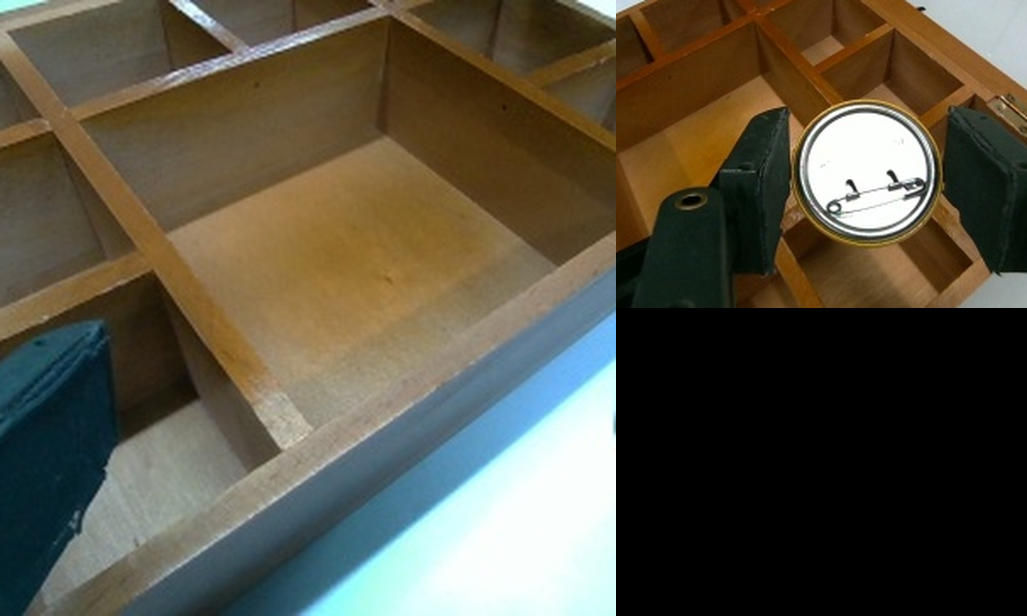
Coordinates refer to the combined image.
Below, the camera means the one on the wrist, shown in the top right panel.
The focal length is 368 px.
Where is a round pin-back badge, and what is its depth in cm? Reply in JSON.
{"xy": [867, 171], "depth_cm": 9.0}
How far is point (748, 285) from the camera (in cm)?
17.6
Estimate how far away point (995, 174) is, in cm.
7.2
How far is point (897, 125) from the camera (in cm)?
9.5
